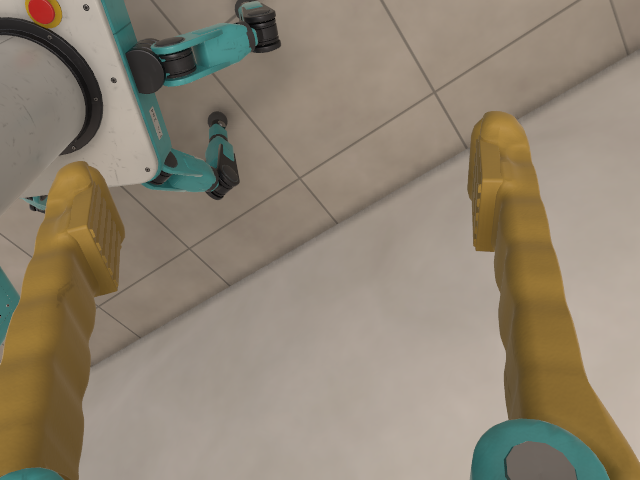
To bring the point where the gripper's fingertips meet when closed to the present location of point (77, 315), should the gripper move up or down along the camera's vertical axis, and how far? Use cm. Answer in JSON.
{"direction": "down", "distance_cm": 4.2}

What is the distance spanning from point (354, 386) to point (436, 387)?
6.81 inches

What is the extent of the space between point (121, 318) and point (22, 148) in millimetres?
1128

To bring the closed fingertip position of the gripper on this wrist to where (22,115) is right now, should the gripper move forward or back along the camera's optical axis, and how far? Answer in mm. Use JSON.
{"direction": "forward", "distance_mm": 405}

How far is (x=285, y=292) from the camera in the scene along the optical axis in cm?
130.2

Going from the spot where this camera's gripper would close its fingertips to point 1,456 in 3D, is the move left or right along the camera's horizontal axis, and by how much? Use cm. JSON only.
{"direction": "left", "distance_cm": 4.3}

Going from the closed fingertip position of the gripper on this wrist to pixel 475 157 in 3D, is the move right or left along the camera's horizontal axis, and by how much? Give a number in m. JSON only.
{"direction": "right", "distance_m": 0.061}

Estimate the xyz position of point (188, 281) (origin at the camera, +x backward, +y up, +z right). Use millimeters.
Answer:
(-1505, -127, -404)

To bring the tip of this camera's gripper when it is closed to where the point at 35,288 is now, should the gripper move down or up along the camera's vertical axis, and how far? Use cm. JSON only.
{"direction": "down", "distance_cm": 3.4}

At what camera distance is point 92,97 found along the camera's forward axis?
2.411 ft

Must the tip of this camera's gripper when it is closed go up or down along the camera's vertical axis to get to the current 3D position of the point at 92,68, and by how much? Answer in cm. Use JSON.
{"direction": "up", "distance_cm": 22.8}

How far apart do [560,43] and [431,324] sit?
2.326 feet

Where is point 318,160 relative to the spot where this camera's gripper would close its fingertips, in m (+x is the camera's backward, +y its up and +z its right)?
(-1.092, 0.183, 0.007)

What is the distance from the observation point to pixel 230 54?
798 millimetres

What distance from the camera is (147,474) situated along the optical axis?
112.4cm

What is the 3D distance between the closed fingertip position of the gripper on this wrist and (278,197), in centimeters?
116.4

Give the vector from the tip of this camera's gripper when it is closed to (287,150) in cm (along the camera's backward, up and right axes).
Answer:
(-107.4, 20.6, -7.2)

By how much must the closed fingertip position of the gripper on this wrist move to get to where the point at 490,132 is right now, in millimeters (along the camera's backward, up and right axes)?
(23, 11, 64)

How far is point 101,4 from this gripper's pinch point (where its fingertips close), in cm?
65.3

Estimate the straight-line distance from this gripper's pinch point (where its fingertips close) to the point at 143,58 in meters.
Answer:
0.656
